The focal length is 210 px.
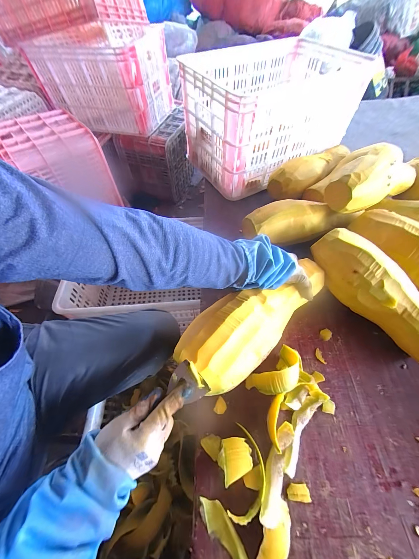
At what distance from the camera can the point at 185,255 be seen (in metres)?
0.30

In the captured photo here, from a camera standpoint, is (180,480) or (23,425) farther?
(180,480)

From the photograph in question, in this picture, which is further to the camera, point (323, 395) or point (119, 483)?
point (323, 395)

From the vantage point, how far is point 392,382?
405 mm

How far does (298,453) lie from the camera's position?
1.156ft

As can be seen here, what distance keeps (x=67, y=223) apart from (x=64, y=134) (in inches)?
30.32

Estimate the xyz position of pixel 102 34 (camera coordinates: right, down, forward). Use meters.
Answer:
(-0.469, -1.075, 0.933)

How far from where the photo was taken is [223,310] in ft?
1.19

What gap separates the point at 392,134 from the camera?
954mm

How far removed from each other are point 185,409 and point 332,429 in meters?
0.30

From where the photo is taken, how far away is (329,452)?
13.94 inches

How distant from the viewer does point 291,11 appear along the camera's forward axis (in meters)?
1.55

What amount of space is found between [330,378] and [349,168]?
45.3cm

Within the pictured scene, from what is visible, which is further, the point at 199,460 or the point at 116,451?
the point at 199,460

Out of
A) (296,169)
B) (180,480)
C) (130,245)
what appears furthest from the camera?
(296,169)

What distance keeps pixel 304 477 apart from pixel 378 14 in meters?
2.83

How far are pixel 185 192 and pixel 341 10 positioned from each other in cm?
205.1

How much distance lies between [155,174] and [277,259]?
1.00 m

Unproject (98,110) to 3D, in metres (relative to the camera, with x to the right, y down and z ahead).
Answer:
(-0.495, -0.754, 0.948)

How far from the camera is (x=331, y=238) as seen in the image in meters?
0.45

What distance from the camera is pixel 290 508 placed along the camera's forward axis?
32.0 centimetres

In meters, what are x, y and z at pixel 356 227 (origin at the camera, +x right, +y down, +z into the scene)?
(0.347, -0.122, 0.500)

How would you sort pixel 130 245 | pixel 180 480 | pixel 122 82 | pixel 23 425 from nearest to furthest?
pixel 130 245
pixel 23 425
pixel 180 480
pixel 122 82
